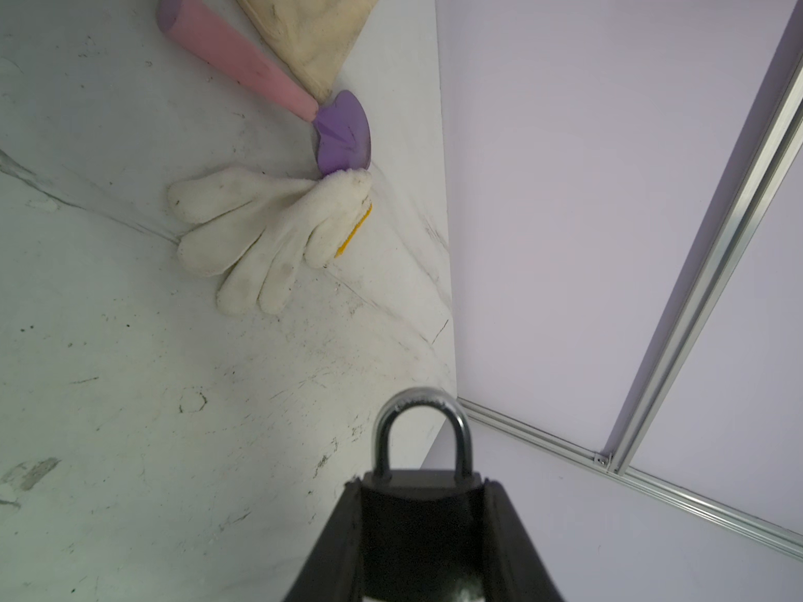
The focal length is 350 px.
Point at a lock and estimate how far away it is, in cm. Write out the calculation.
Pixel: (421, 508)
Edges: (361, 497), (482, 497)
Size in pixels = 482 - 361 = 121 px
Physical size ≈ 3.1 cm
Distance = focal length · physical size / size in pixels = 350 · 3.1 / 121 = 9.0 cm
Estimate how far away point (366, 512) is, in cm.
8.9
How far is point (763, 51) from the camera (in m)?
0.340
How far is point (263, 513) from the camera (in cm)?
37.0
